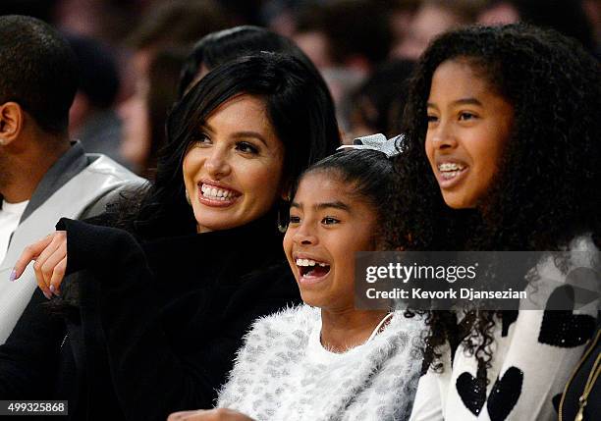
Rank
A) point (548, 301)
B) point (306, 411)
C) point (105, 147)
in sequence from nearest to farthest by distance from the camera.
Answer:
point (548, 301)
point (306, 411)
point (105, 147)

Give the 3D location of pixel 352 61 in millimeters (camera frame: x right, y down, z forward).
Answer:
(242, -700, 11383)

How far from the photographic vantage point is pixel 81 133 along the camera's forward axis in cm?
1156

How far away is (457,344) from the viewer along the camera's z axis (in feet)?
15.6

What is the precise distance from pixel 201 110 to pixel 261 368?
966 mm

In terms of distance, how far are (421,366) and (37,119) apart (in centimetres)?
260

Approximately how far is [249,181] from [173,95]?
3339 millimetres

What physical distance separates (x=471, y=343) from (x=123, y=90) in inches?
345

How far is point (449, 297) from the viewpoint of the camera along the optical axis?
485 centimetres

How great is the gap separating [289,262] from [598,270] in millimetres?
1519

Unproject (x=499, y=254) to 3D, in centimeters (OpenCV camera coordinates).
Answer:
(37, 8, 453)

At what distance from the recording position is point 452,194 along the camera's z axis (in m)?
4.70

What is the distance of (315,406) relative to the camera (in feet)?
17.1

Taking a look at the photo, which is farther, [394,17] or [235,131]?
[394,17]

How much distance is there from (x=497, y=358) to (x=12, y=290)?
252 centimetres

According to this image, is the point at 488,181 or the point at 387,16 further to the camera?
the point at 387,16

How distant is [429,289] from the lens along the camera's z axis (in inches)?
194

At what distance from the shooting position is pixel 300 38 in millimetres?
11781

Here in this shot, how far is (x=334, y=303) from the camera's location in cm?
541

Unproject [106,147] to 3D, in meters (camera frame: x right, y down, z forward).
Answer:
(-0.90, -0.29, 11.30)

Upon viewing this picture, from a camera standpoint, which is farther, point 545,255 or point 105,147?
point 105,147

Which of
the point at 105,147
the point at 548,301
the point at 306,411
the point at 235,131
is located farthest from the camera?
the point at 105,147

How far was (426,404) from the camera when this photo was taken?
4879 mm
